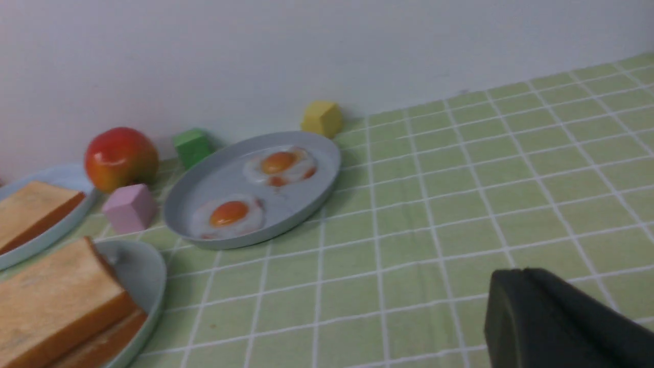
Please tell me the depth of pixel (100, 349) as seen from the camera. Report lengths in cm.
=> 33.6
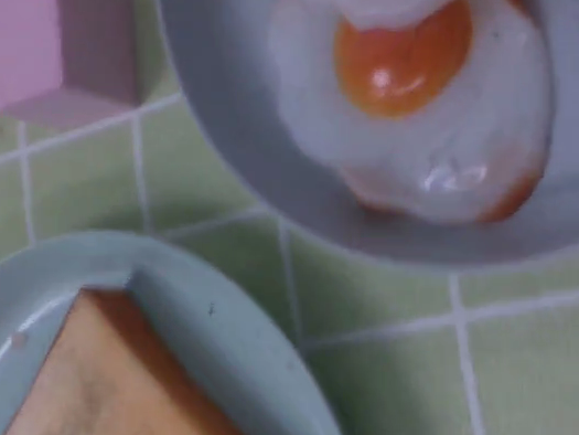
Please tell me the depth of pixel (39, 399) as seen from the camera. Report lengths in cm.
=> 30.9
